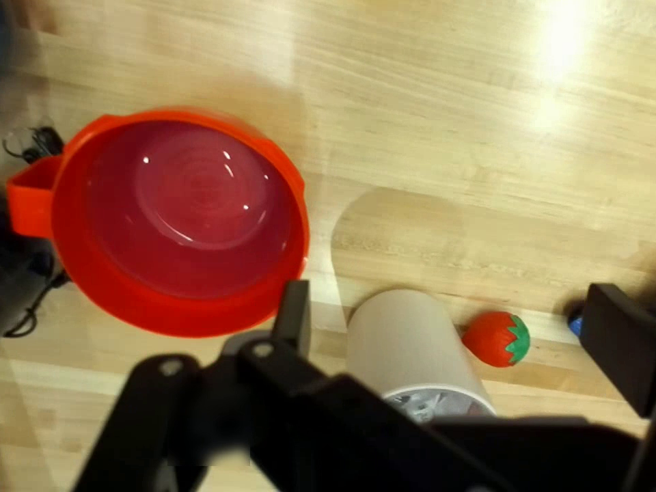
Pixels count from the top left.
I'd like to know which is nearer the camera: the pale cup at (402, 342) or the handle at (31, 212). Of the pale cup at (402, 342) and the handle at (31, 212), the camera is closer to the handle.
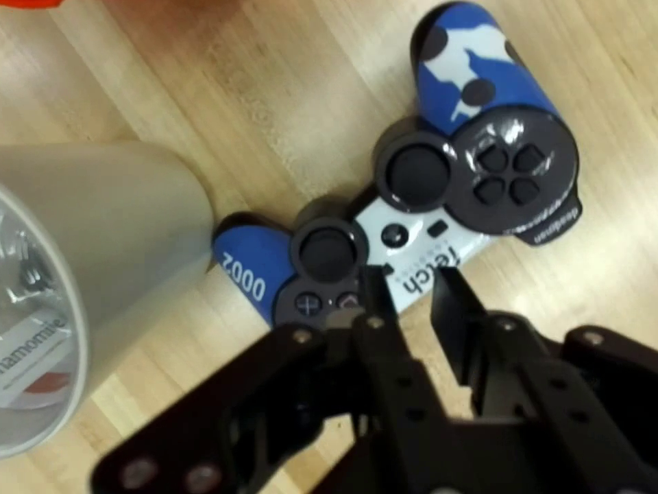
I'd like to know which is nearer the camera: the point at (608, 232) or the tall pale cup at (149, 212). Of the point at (608, 232) and the tall pale cup at (149, 212), the camera is closer to the tall pale cup at (149, 212).
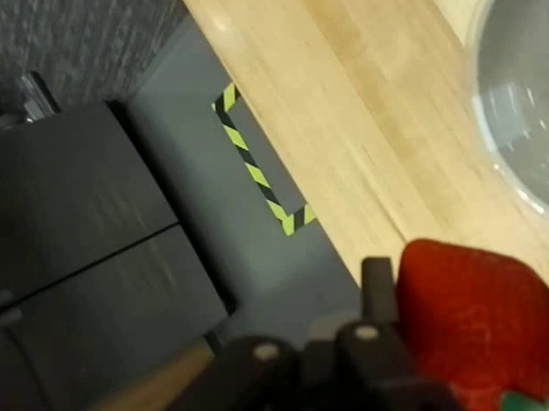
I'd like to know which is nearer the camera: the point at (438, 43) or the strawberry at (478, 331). Of the point at (438, 43) and the strawberry at (478, 331), the camera is closer to the strawberry at (478, 331).
